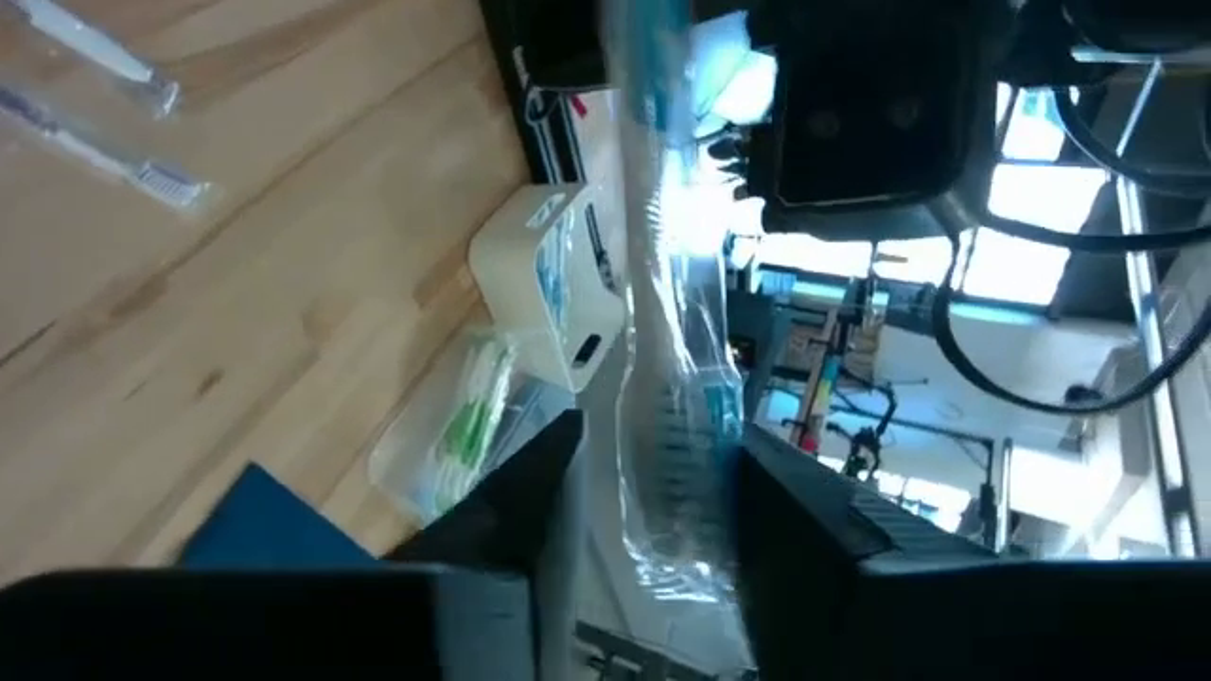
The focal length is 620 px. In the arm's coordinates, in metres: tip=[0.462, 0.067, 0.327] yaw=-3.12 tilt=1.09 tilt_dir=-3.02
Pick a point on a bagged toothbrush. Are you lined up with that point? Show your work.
Bagged toothbrush: pixel (678, 415)
Where the gripper would land if lowered straight down: left of the image
Error right in the image: about -0.008 m (measured in the arm's xy plane; from this camera angle, the point appears right of the landing spot)
Error up in the image: about 0.008 m
Image right, in the arm's axes = (cos(yaw), sin(yaw)) = (cos(-3.12), sin(-3.12)) = (-1.000, -0.022)
Image up, in the arm's axes = (-sin(yaw), cos(yaw)) = (0.022, -1.000)
Move = error right * image right + error up * image up = -0.008 * (-1.000, -0.022) + 0.008 * (0.022, -1.000) = (0.008, -0.008) m
New position = tip + move = (0.462, 0.067) + (0.008, -0.008) = (0.470, 0.059) m
Distance to move = sqrt(0.008^2 + (-0.008)^2) = 0.011 m
Lined up (within 0.02 m)? 0.011 < 0.02, so yes
